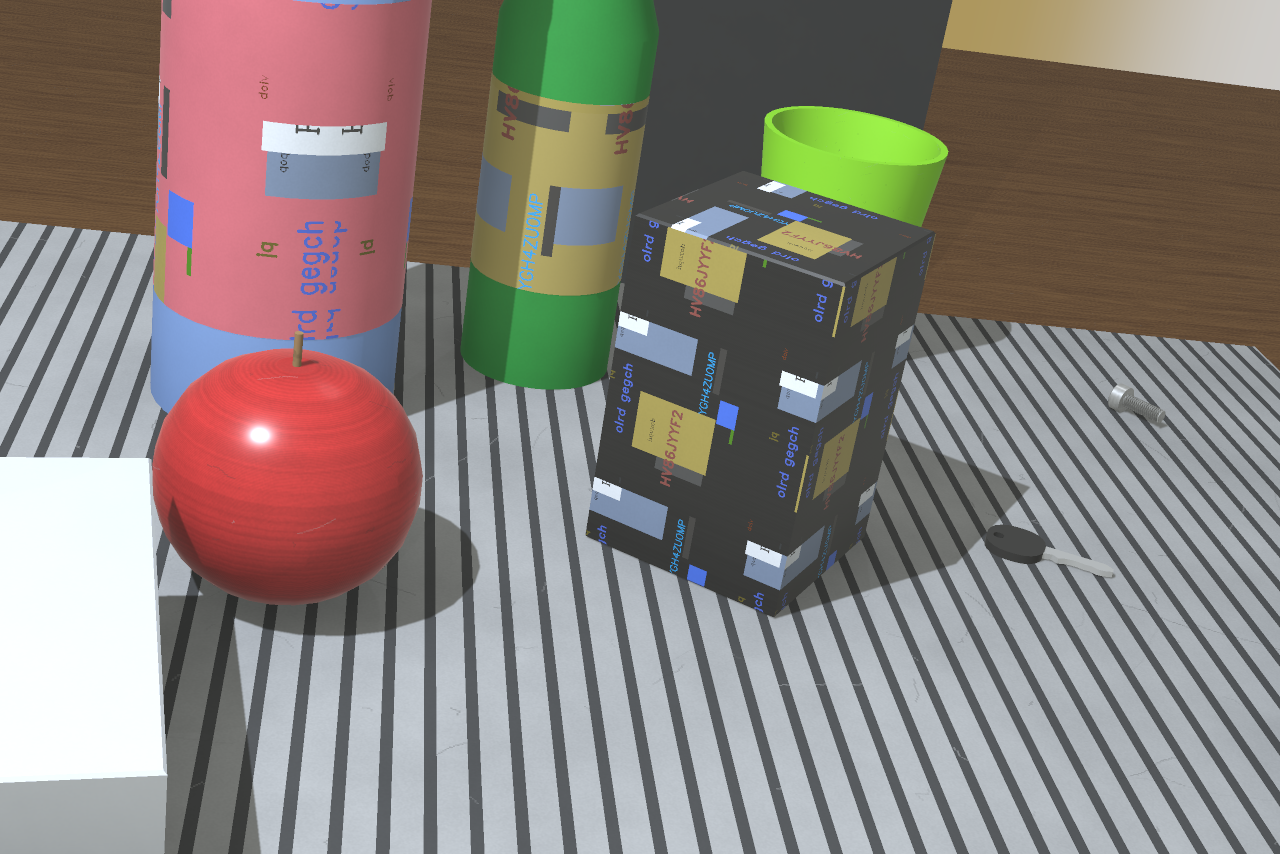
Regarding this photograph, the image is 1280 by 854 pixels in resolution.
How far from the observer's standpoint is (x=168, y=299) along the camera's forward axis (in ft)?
1.964

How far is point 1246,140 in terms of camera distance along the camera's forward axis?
4572mm

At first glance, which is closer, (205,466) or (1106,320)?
(205,466)

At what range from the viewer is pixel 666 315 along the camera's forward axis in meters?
0.538

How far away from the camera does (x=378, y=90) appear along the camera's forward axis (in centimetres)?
56.6

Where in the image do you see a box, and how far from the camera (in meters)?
(754, 384), 0.529 meters

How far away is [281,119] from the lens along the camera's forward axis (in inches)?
21.90

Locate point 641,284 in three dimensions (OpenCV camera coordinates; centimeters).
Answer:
(0.0, -4.4, 53.9)

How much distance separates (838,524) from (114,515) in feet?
0.788

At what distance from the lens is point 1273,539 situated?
65.9 centimetres

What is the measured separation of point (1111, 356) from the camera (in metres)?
0.807

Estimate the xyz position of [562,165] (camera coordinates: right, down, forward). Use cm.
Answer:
(-2.9, -9.6, 64.1)

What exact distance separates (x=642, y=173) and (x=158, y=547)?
2.228 meters

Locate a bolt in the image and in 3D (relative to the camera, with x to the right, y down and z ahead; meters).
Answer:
(1128, 400), at (0.208, -0.011, 0.743)

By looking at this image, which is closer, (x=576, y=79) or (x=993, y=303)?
(x=576, y=79)

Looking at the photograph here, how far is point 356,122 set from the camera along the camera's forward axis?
1.856 feet

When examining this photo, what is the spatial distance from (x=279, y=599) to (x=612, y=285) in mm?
228

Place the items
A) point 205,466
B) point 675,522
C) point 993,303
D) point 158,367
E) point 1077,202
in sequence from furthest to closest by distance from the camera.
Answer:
point 1077,202, point 993,303, point 158,367, point 675,522, point 205,466

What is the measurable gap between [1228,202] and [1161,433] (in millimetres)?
3496
